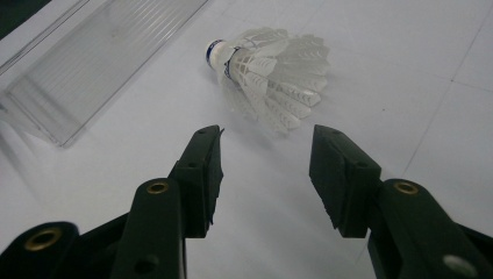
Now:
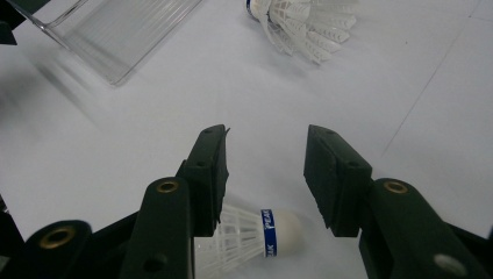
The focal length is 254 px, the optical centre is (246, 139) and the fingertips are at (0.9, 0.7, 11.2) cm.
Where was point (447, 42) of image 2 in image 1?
[428, 111]
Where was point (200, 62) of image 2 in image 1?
[157, 122]
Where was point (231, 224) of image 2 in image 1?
out of view
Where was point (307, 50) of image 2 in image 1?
[273, 114]
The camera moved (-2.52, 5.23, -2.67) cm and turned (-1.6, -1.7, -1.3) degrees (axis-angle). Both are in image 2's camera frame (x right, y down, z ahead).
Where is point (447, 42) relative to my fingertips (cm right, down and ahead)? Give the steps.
Same point in image 1: (428, 111)
Lens distortion: small
Corrected for the turn = (428, 111) rotated by (1.6, 1.7, 1.3) degrees = (441, 107)
Parallax in y = 107 − 42 = 65 px
Pixels from centre = 107 − 139 = -32 px
Depth = (focal length × move down − pixels from centre × move ahead) ÷ parallax = (254 × 5.23 − (-32) × (-2.67)) ÷ 65 = (1328.42 − 85.44) ÷ 65 = 1242.98 ÷ 65 = 19.1 cm
Right of the camera ≈ 15.3 cm
Down from the camera ≈ -7.4 cm
Offset = (right, down, depth) − fingertips = (15.3, -7.4, 19.1) − (0.9, 0.7, 11.2) = (14.4, -8.1, 7.9) cm
Between the fingers? no
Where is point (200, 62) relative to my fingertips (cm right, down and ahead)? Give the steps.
Same point in image 1: (157, 122)
Lens distortion: small
Corrected for the turn = (157, 122) rotated by (1.6, 1.7, 1.3) degrees = (166, 113)
Parallax in y = 113 − 62 = 51 px
Pixels from centre = 113 − 139 = -26 px
Depth = (focal length × move down − pixels from centre × move ahead) ÷ parallax = (254 × 5.23 − (-26) × (-2.67)) ÷ 51 = (1328.42 − 69.42) ÷ 51 = 1259 ÷ 51 = 24.7 cm
Right of the camera = (x − centre x) × depth ÷ focal length = (200 − 246) × 24.7 ÷ 254 = -4.5 cm
Down from the camera = (y − centre y) × depth ÷ focal length = (62 − 139) × 24.7 ÷ 254 = -7.5 cm
Offset = (right, down, depth) − fingertips = (-4.5, -7.5, 24.7) − (0.9, 0.7, 11.2) = (-5.4, -8.2, 13.5) cm
Between the fingers? no
